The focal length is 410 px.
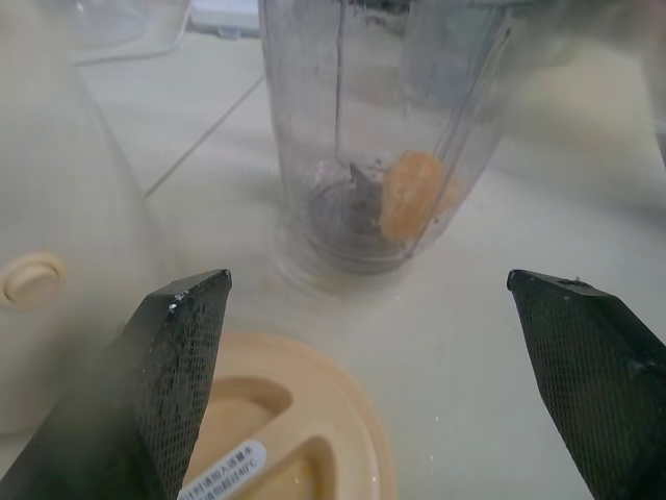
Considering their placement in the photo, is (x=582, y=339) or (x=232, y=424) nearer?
(x=582, y=339)

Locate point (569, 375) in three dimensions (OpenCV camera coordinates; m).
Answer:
(0.044, 0.023, 0.076)

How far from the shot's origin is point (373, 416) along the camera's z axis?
184mm

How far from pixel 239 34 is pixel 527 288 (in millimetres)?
468

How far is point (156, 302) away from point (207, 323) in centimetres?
1.4

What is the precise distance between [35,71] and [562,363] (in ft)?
0.55

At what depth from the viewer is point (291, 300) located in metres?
0.24

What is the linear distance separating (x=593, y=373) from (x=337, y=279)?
0.18 meters

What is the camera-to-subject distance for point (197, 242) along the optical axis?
10.25 inches

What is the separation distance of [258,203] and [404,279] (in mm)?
113

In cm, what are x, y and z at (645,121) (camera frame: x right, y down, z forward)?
(32.6, -13.4, 42.0)

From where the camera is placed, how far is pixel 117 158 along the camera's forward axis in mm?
173

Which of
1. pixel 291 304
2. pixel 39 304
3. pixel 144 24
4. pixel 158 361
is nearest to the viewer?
pixel 158 361

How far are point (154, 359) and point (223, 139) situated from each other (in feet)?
0.98

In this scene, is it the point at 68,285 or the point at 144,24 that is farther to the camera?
the point at 144,24

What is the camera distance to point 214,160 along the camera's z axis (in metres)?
0.31

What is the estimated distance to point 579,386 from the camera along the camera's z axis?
72 millimetres

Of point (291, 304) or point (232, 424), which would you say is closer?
point (232, 424)

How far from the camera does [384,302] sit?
0.783ft

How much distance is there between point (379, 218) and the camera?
0.754ft

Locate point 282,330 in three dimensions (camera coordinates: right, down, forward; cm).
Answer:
(-2.6, 4.3, 22.2)

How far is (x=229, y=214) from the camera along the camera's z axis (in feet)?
0.91

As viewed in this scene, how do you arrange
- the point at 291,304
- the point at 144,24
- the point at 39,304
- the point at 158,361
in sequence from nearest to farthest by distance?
1. the point at 158,361
2. the point at 39,304
3. the point at 291,304
4. the point at 144,24
